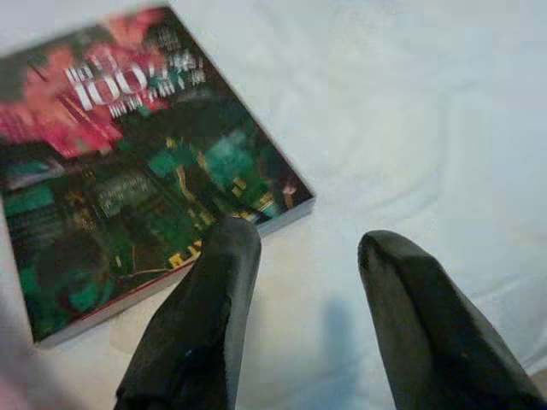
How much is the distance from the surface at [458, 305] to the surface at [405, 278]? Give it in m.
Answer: 0.011 m
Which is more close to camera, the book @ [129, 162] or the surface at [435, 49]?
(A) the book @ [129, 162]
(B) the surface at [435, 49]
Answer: (A)
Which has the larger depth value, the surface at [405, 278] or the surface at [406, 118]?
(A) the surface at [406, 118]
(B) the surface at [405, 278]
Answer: (A)
